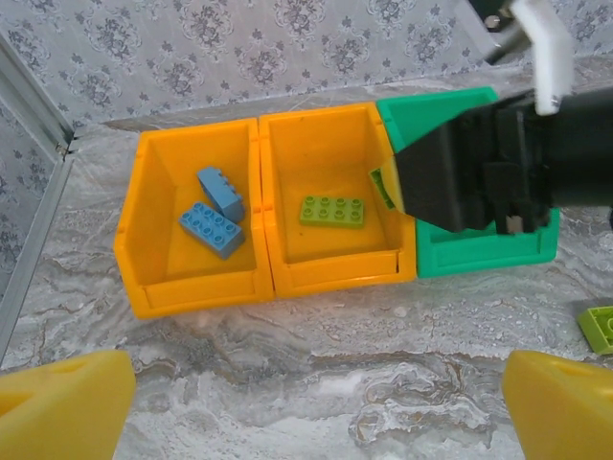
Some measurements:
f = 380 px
Which way should I jog the tool to line it up with the lime green brick at x=595, y=320, left or right? Tell me briefly. Answer: Right.
Estimate the distance between the camera and the lime green brick at x=595, y=320. No need to be exact. Tell me briefly. Answer: Somewhere near 292 mm.
am i left of the blue brick at x=220, y=234
Reply YES or NO. Answer: NO
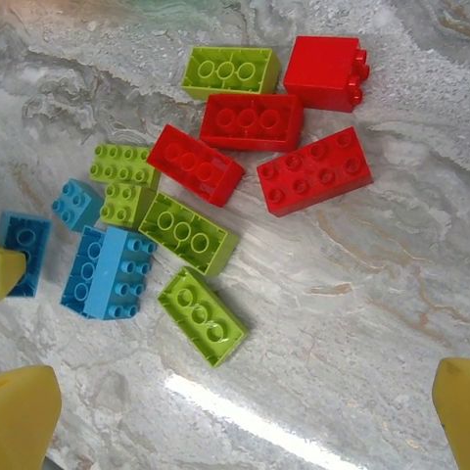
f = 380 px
Which way should I jog the tool to line it up with the blue brick at x=78, y=205, left or right? Tell me briefly. Answer: Left.
Estimate the distance between the camera and the blue brick at x=78, y=205. No need to be exact. Tell me briefly. Answer: Somewhere near 298 mm.
am i left of the small red lego at x=326, y=168
Reply YES or NO. Answer: YES
